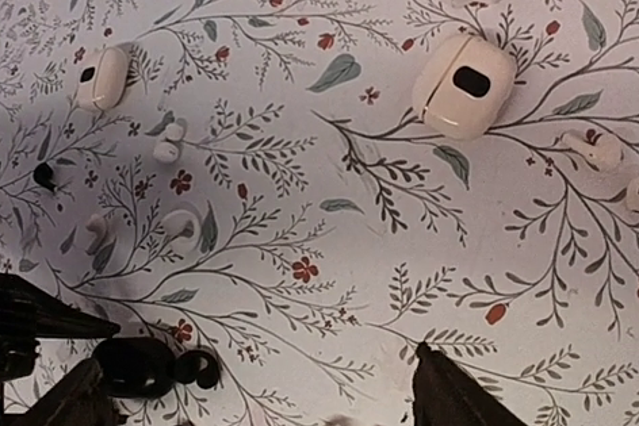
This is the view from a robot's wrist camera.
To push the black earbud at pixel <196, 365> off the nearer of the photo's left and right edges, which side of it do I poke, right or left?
right
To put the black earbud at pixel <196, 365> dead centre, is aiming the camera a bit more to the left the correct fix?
yes
